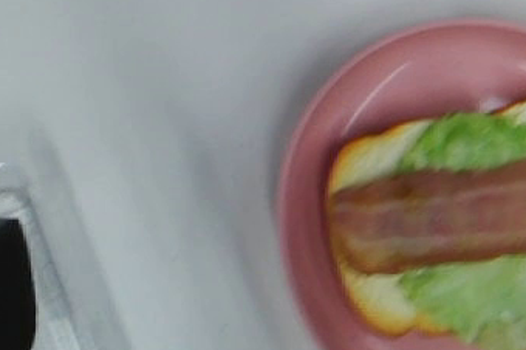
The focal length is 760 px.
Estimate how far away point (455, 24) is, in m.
0.38
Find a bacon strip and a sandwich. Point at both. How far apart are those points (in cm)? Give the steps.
Bacon strip: pixel (395, 223), depth ~ 35.4 cm
Sandwich: pixel (471, 233), depth ~ 36.0 cm
Difference in the image plane ~ 3.7 cm
Depth difference = 36.0 - 35.4 = 0.6 cm
Distance = sqrt(difference in the image plane**2 + depth difference**2) = sqrt(3.7**2 + 0.6**2) = 3.7 cm
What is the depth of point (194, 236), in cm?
36.9
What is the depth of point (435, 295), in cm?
35.4
